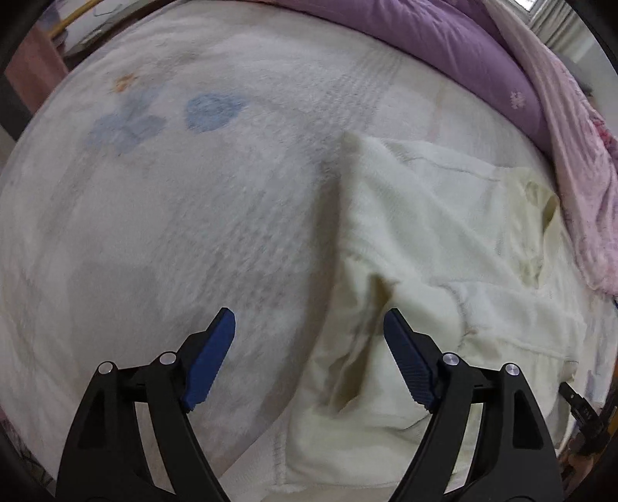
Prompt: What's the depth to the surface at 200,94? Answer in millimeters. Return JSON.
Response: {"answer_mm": 185}

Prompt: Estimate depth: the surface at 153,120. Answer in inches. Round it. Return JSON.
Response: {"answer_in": 7}

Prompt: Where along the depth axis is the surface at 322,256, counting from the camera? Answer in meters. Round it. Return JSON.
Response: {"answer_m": 0.16}

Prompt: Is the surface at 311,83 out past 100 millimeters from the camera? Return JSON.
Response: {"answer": true}

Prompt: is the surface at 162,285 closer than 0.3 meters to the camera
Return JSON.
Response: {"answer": true}

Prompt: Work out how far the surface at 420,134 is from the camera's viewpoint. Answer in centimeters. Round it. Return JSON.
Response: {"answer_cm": 21}

